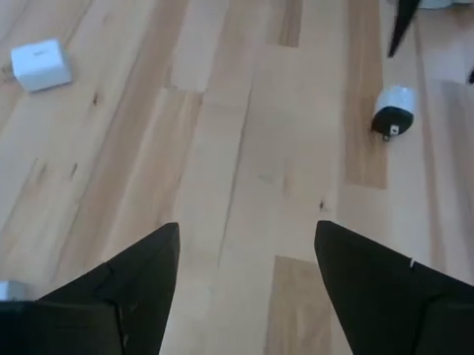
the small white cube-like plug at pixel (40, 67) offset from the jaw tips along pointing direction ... 216 millimetres
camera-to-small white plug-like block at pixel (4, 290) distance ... 216 millimetres
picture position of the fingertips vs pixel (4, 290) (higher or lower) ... higher
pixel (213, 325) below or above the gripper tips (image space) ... below
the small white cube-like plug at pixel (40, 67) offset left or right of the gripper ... left by 180 millimetres
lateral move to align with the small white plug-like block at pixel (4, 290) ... left by 159 millimetres
